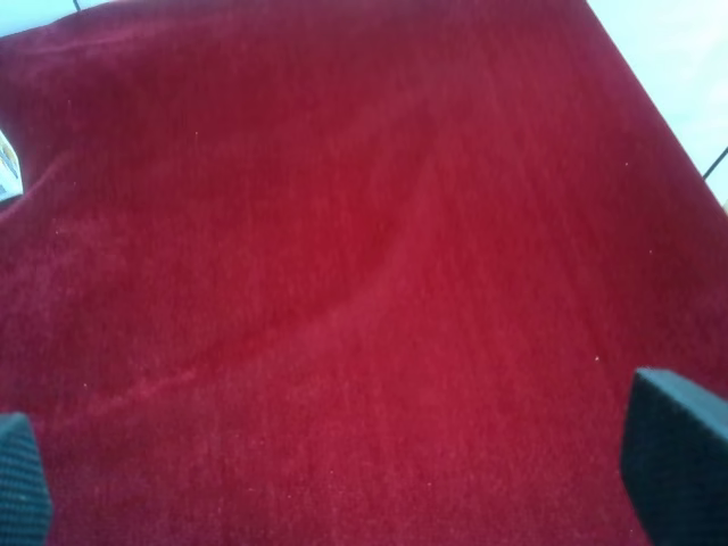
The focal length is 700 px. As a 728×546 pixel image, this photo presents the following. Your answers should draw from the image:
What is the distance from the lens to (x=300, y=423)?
0.40 meters

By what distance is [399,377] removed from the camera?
0.41 metres

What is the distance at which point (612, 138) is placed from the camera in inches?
19.88

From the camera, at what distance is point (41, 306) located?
0.45m

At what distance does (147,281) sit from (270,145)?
0.14 meters

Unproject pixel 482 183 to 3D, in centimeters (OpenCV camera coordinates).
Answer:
(7.9, -7.3, 49.0)

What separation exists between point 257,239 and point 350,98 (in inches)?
5.88

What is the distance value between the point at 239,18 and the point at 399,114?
0.19 m

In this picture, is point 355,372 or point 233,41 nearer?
point 355,372

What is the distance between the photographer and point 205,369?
420 millimetres

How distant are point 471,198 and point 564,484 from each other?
20.2cm

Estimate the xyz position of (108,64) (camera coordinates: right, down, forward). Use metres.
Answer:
(-0.219, -0.187, 0.589)

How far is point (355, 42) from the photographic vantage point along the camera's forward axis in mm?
586

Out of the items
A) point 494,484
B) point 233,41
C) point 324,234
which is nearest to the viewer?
point 494,484

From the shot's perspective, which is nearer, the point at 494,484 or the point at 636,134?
the point at 494,484

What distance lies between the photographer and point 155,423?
0.40 meters

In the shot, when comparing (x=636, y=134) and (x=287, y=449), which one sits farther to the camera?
(x=636, y=134)

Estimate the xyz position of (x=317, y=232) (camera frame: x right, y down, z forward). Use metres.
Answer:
(-0.036, -0.037, 0.474)

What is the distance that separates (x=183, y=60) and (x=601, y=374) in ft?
1.37

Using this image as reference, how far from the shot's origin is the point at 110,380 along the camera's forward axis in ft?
1.38

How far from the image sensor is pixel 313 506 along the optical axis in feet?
1.21

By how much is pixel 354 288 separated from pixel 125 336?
0.15m

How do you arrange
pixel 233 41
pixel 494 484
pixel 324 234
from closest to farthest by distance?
1. pixel 494 484
2. pixel 324 234
3. pixel 233 41
